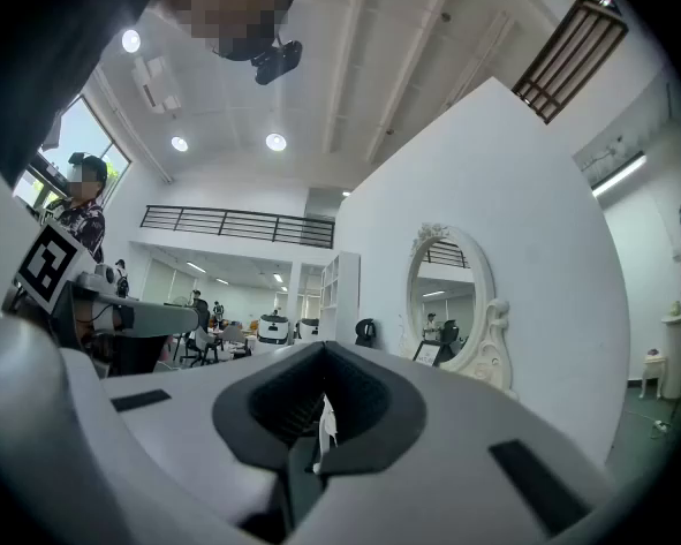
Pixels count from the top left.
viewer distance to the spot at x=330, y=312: 2.2 m
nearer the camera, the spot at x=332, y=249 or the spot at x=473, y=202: The spot at x=473, y=202
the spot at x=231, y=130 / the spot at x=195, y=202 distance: 2.4 m
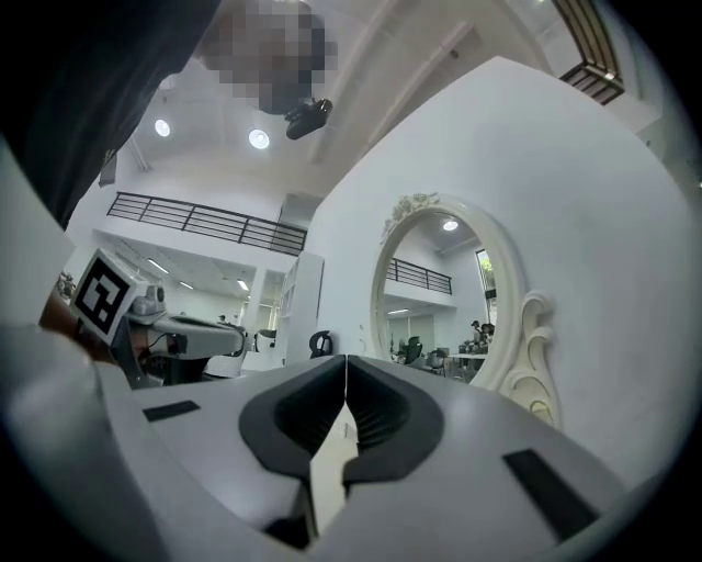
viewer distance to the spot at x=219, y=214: 3.4 m
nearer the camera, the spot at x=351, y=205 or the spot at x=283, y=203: The spot at x=351, y=205
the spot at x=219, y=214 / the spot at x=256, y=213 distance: 1.0 m
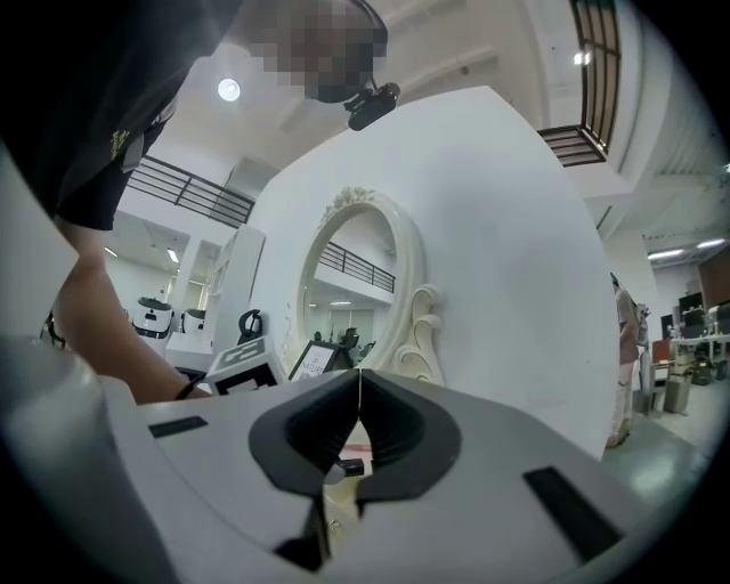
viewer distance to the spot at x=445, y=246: 0.4 m
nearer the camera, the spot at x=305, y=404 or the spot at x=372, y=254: The spot at x=305, y=404
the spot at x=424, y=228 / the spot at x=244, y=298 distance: 1.5 m
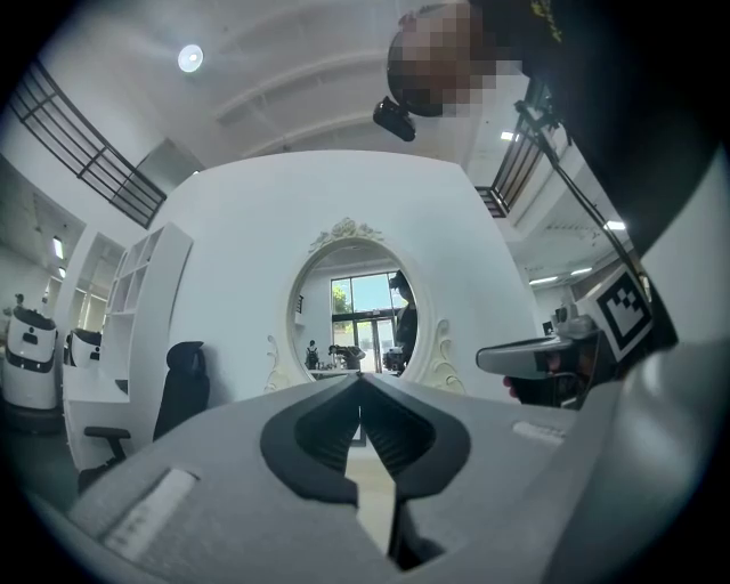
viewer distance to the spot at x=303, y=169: 1.0 m
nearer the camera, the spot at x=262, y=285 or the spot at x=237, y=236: The spot at x=262, y=285
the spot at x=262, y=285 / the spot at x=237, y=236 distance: 0.4 m
